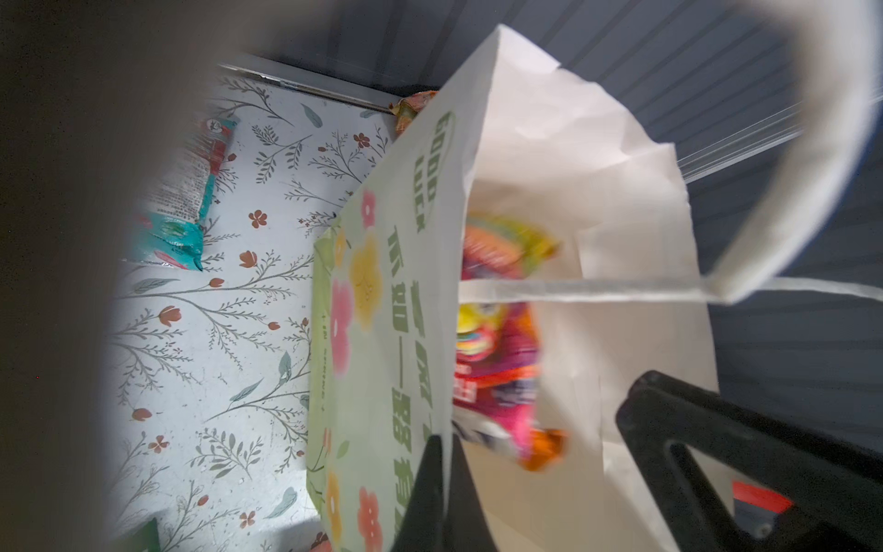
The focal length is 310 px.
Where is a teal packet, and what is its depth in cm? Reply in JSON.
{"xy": [176, 200], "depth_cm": 25.4}
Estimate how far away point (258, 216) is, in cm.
31.0
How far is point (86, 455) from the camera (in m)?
0.232
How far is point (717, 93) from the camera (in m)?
0.467
